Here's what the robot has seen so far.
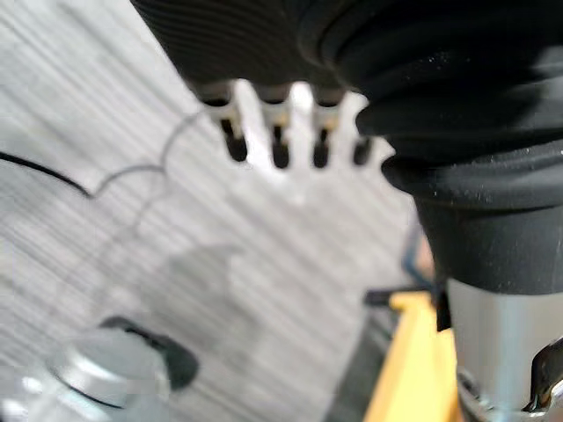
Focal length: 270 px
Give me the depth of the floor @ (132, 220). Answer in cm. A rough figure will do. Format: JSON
{"value_cm": 53}
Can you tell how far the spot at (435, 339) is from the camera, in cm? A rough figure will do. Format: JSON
{"value_cm": 58}
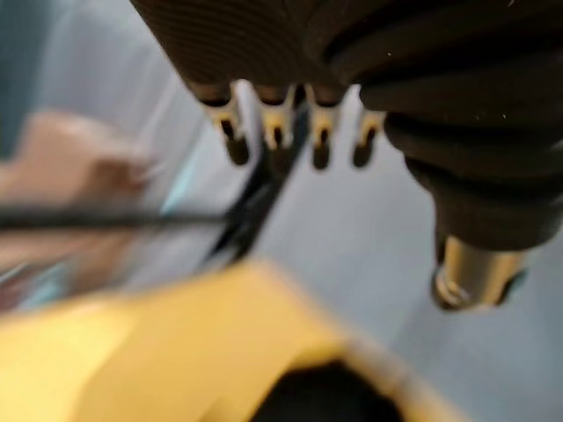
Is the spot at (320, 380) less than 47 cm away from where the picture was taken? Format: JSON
{"value": true}
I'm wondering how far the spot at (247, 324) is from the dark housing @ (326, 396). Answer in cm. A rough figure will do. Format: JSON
{"value_cm": 8}
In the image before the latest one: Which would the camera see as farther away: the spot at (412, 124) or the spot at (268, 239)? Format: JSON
{"value": "spot at (268, 239)"}
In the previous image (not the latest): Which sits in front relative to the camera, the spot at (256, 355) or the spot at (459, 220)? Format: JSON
{"value": "spot at (459, 220)"}
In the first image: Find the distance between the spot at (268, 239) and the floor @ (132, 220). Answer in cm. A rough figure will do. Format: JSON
{"value_cm": 30}
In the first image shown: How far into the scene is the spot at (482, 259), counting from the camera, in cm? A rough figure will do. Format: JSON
{"value_cm": 7}
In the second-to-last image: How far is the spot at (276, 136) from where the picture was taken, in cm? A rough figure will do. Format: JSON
{"value_cm": 16}
